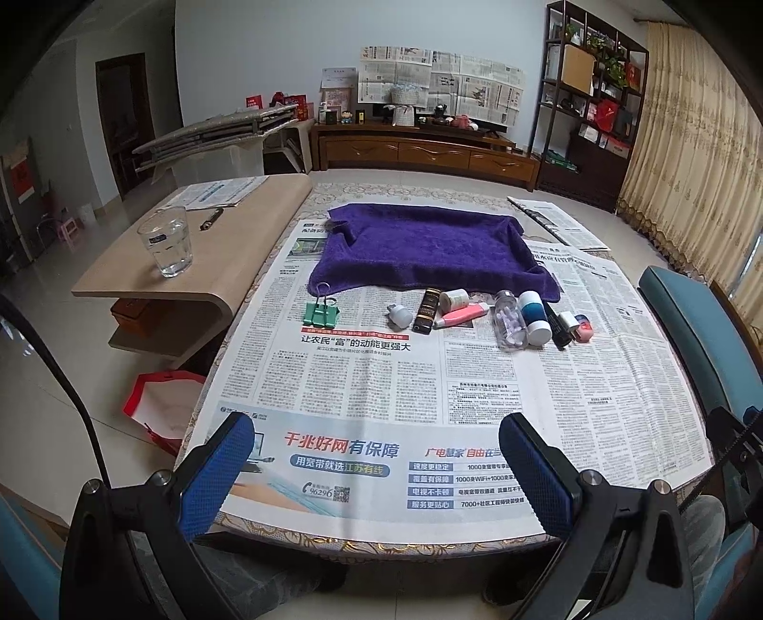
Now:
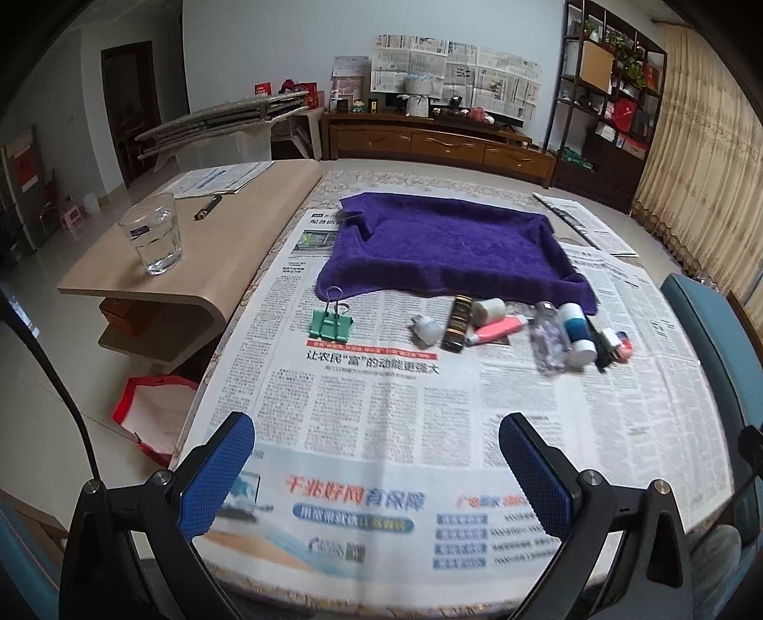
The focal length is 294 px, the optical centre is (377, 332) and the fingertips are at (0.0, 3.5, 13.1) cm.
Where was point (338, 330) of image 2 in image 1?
[327, 318]
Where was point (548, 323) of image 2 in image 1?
[508, 308]
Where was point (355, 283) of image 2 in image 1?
[341, 280]
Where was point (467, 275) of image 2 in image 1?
[437, 271]
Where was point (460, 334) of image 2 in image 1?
[428, 319]
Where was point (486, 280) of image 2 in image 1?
[453, 275]
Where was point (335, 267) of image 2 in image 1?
[324, 268]
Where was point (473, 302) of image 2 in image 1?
[441, 293]
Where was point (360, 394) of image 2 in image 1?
[345, 367]
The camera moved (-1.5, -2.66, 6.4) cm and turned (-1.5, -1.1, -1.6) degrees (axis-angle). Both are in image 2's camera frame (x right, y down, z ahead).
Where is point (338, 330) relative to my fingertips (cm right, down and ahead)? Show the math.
Same point in image 1: (327, 318)
Lens distortion: small
With the camera's turn undone = (327, 318) rotated by (1.5, 1.1, 1.6) degrees = (333, 309)
Parallax in y = 309 - 330 = -21 px
Pixels from centre = 309 - 332 = -23 px
Depth = (focal length · move down - pixels from centre · move ahead) / parallax = (294 · (-2.66) - (-23) · 6.4) / (-21) = (-782.04 - (-147.2)) / (-21) = -634.84 / (-21) = 30.2 cm
Right of the camera = (x - centre x) · depth / focal length = (338 - 377) · 30.2 / 294 = -4.0 cm
Down from the camera = (y - centre y) · depth / focal length = (330 - 332) · 30.2 / 294 = -0.2 cm
From the fingertips = (right, down, depth) - fingertips = (-4.0, -0.2, 30.2) - (0.0, 3.5, 13.1) = (-4.0, -3.7, 17.1) cm
Between the fingers? no
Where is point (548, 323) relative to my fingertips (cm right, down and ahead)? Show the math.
Same point in image 1: (508, 308)
Lens distortion: too large to triangulate
Estimated depth ≈ 30.1 cm
Right of the camera ≈ 19.9 cm
Down from the camera ≈ -1.0 cm
From the fingertips = (right, down, depth) - fingertips = (19.9, -1.0, 30.1) - (0.0, 3.5, 13.1) = (19.9, -4.5, 17.0) cm
Between the fingers? no
